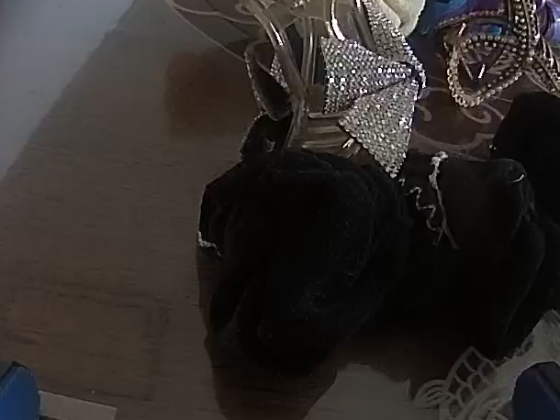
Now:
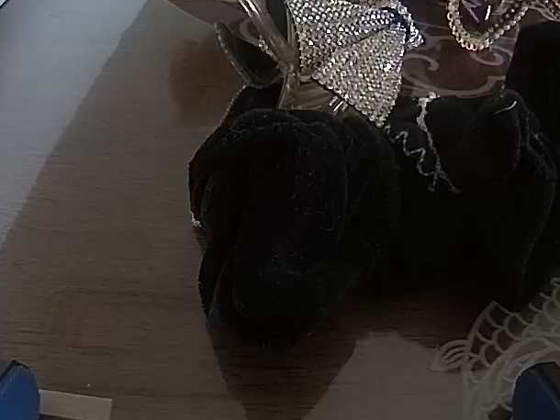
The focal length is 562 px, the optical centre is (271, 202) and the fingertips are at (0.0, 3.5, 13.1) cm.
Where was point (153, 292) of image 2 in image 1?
[158, 306]
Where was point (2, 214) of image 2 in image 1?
[3, 206]
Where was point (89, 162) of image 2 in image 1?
[96, 166]
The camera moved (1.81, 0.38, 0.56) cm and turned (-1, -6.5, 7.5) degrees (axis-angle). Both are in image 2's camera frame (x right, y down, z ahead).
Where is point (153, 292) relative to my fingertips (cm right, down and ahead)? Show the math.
In image 1: (158, 306)
Lens distortion: small
Corrected for the turn = (158, 306) rotated by (1, 6.5, -7.5) degrees = (237, 304)
Parallax in x = 237 - 153 = 84 px
Pixels from centre = 237 - 271 = -34 px
Depth = (focal length * move right - pixels from centre * move ahead) / parallax = (562 * 1.81 - (-34) * 0.56) / 84 = (1017.22 - (-19.04)) / 84 = 1036.26 / 84 = 12.3 cm
Right of the camera = (x - centre x) * depth / focal length = (153 - 271) * 12.3 / 562 = -2.6 cm
Down from the camera = (y - centre y) * depth / focal length = (292 - 202) * 12.3 / 562 = 2.0 cm
From the fingertips = (right, down, depth) - fingertips = (-2.6, 2.0, 12.3) - (0.0, 3.5, 13.1) = (-2.6, -1.5, -0.8) cm
Between the fingers? maybe
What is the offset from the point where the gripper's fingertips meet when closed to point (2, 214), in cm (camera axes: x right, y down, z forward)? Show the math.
In image 1: (3, 206)
Lens distortion: significant, but it mostly cancels in the depth
Corrected for the turn = (3, 206) rotated by (1, 6.5, -7.5) degrees = (79, 226)
Parallax in x = 79 - 2 = 77 px
Pixels from centre = 79 - 271 = -192 px
Depth = (focal length * move right - pixels from centre * move ahead) / parallax = (562 * 1.81 - (-192) * 0.56) / 77 = (1017.22 - (-107.52)) / 77 = 1124.74 / 77 = 14.6 cm
Right of the camera: about -7.6 cm
Down from the camera: about 0.3 cm
From the fingertips = (right, down, depth) - fingertips = (-7.6, 0.3, 14.6) - (0.0, 3.5, 13.1) = (-7.6, -3.2, 1.5) cm
Between the fingers? no
